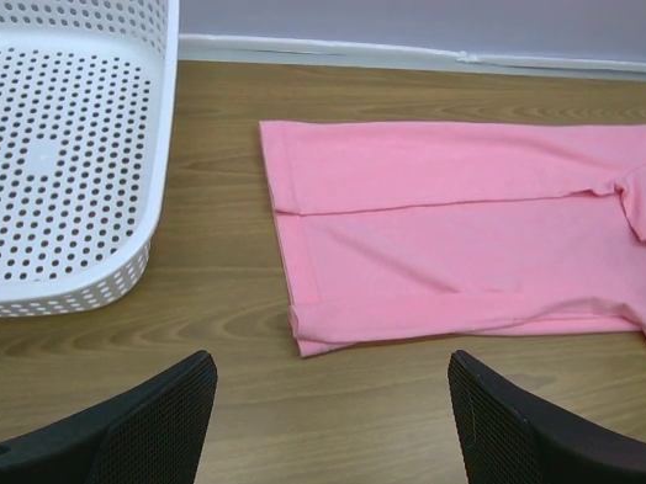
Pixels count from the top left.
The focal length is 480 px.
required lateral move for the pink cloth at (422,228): right
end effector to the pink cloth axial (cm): 26.9
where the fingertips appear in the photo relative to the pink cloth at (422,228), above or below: below
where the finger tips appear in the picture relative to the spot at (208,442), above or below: above
